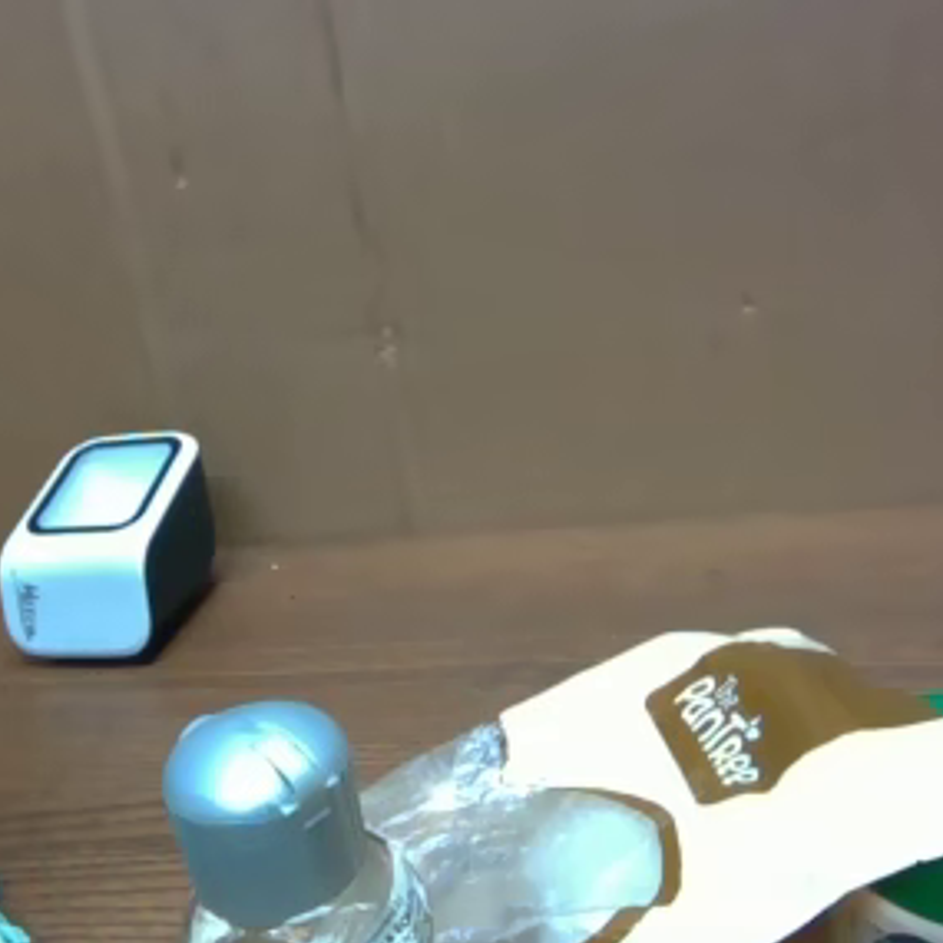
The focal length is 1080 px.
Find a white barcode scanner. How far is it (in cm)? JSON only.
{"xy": [107, 550], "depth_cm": 54.8}
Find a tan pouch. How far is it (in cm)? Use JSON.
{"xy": [719, 782], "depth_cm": 28.6}
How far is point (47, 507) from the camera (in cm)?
59.1
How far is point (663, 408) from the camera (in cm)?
58.1
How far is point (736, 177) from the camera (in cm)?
52.0
